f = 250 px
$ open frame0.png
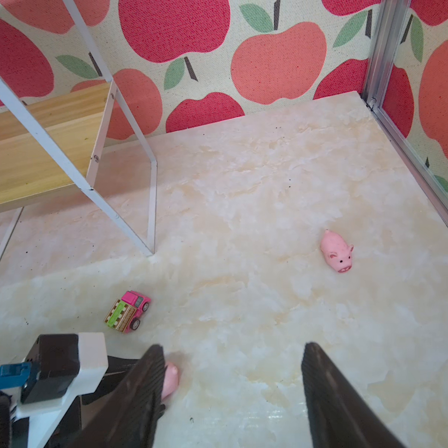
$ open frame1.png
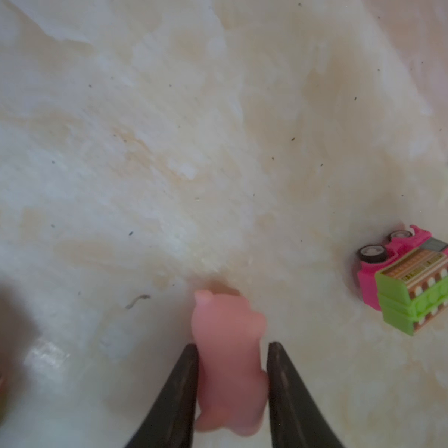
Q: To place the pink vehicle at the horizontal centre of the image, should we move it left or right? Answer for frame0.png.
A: Right.
